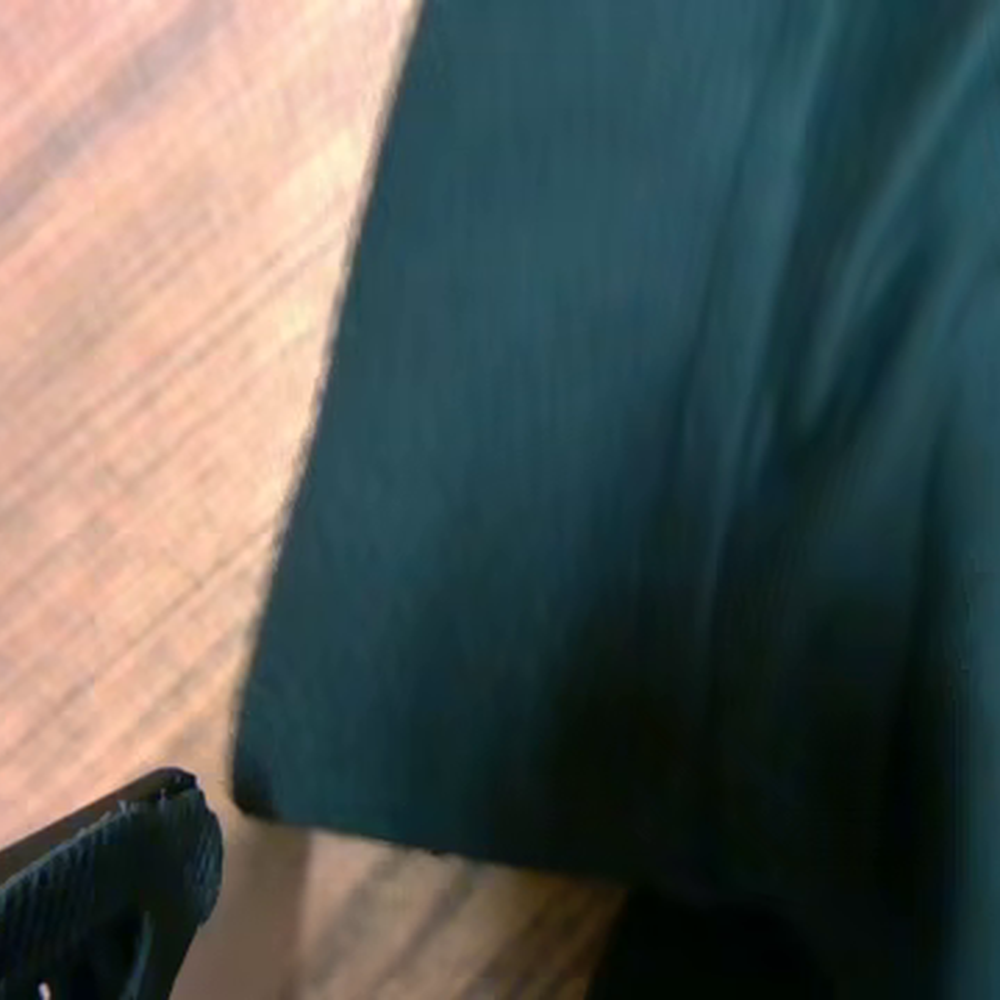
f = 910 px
With respect to the fingers, the dark fabric at x=854, y=418 is located on the right.
For the fingertips to be even with the dark fabric at x=854, y=418, the arm must advance 1.5 in.
